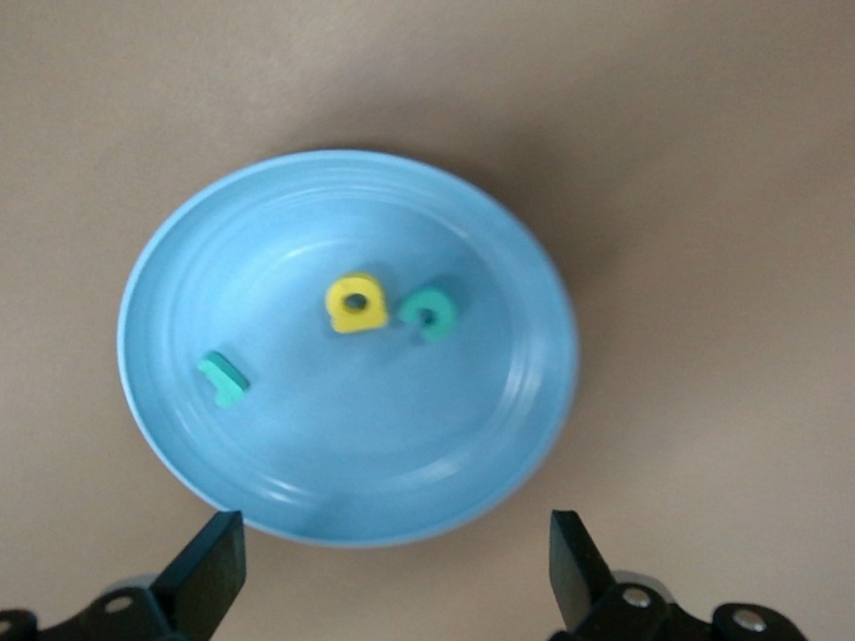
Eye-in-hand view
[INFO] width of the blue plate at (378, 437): 19.5 centimeters
